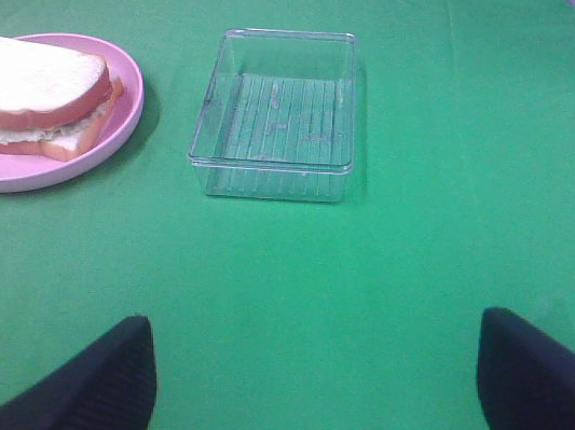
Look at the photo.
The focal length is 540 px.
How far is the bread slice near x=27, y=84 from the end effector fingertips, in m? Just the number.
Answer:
0.442
